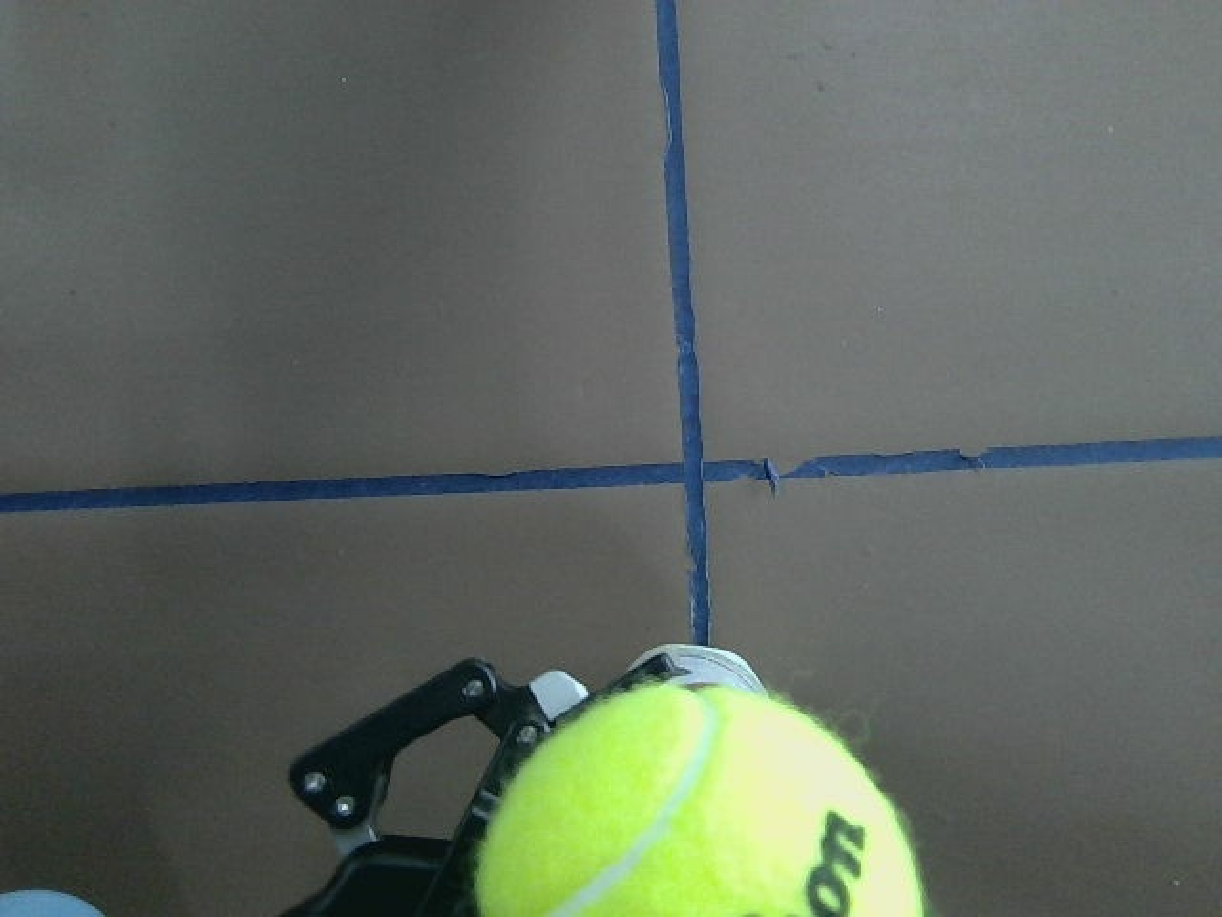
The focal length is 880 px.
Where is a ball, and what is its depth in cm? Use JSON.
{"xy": [680, 801], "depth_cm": 12.6}
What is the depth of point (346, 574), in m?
0.444
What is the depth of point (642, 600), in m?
0.427
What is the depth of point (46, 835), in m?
0.451
